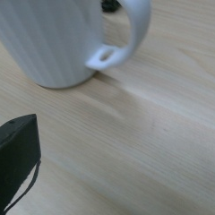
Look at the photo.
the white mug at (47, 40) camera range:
5.3 inches
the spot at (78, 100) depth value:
6.9 inches
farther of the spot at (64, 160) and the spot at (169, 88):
The spot at (169, 88)
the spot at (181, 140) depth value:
5.8 inches
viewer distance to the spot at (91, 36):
5.8 inches
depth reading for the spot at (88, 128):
6.3 inches
